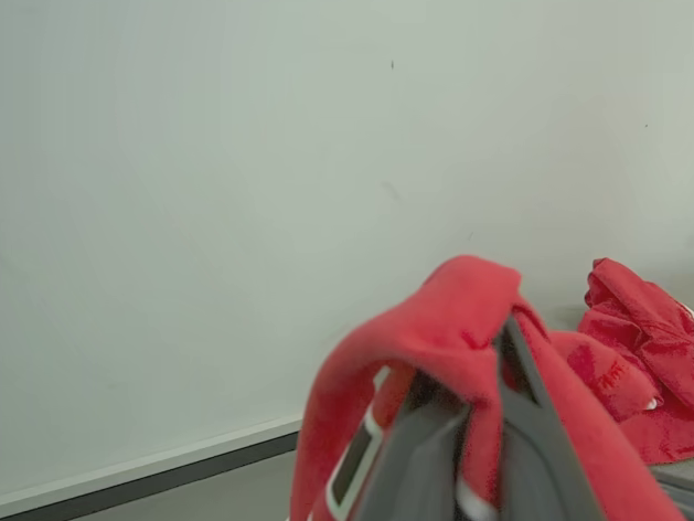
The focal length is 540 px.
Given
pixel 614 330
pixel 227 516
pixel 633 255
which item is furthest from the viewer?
pixel 633 255

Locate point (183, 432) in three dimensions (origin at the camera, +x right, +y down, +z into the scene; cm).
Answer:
(-21.9, 23.7, 78.7)

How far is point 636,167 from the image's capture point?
38.10 inches

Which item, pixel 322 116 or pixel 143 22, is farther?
pixel 322 116

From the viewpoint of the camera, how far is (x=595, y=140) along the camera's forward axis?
0.891 m

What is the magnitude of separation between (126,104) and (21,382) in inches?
13.03

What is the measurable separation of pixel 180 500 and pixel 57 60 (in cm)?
57.9

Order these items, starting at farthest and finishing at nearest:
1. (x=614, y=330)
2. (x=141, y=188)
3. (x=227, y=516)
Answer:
(x=227, y=516), (x=141, y=188), (x=614, y=330)

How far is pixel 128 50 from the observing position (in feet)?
1.877

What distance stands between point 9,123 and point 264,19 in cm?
25.9

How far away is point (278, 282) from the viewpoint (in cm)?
74.8

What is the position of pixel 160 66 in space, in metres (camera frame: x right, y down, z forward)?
(-0.181, -0.192, 0.588)

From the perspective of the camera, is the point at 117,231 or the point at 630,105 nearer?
the point at 117,231

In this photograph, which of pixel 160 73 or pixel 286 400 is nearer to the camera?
pixel 160 73

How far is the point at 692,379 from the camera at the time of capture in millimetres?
470

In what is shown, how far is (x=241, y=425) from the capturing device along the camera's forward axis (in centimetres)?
82.6

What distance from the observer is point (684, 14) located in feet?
2.797

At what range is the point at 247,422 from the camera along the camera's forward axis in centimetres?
83.0

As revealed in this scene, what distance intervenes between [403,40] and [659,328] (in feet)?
1.504

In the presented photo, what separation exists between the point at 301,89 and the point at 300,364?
1.284 feet

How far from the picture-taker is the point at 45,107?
566 mm

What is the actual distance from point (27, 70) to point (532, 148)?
0.648 meters

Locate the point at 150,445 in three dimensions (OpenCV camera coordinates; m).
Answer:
(-0.257, 0.248, 0.773)
